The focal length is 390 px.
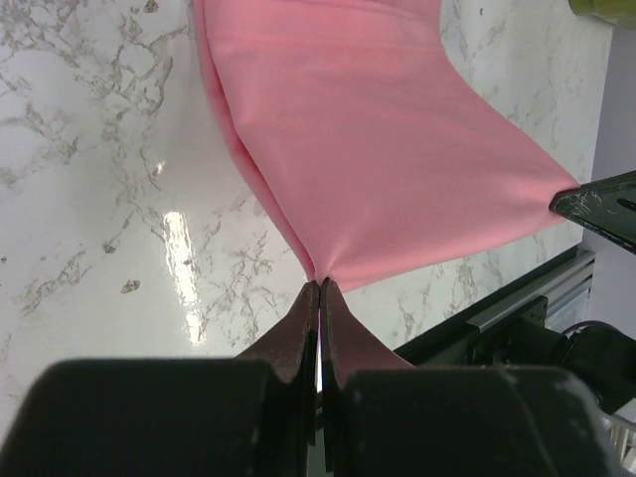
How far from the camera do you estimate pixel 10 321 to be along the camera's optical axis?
0.618 ft

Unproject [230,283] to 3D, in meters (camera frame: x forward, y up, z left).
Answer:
(0.259, -0.029, 0.062)

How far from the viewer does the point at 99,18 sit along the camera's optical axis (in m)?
0.19

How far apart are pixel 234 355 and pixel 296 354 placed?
209mm

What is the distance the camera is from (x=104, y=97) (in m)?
0.19

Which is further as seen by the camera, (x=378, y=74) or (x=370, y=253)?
(x=378, y=74)

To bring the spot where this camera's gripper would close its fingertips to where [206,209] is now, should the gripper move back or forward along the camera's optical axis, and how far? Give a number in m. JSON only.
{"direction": "forward", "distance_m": 0.089}

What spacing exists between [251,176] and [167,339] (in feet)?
0.37

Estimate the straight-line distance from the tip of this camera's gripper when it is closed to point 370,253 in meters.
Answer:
0.03

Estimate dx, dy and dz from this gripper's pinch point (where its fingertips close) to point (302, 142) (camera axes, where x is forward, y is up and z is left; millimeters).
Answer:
(72, 74, 10)

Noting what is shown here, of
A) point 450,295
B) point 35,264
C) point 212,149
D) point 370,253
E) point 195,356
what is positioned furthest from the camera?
point 450,295

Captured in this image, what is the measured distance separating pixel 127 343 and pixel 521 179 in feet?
0.84

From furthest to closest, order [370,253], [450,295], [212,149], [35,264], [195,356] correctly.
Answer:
[450,295] > [195,356] > [212,149] > [35,264] > [370,253]

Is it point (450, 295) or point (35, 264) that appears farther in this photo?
point (450, 295)

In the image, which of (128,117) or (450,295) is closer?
(128,117)

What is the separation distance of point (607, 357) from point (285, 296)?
38.1 centimetres

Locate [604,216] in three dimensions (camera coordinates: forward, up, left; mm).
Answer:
(242, 15, -177)

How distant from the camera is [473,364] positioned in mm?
483

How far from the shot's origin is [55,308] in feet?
0.65

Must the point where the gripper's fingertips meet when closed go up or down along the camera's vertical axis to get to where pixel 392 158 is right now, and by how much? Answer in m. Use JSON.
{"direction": "up", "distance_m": 0.066}

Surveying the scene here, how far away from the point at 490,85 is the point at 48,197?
393 mm

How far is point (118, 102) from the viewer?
0.20 meters

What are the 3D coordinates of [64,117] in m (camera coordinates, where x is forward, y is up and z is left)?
(0.185, 0.059, 0.125)

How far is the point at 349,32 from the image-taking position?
26.3cm

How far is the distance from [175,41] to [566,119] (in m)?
0.52

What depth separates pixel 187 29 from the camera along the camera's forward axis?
211mm

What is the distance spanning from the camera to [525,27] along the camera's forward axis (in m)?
0.41
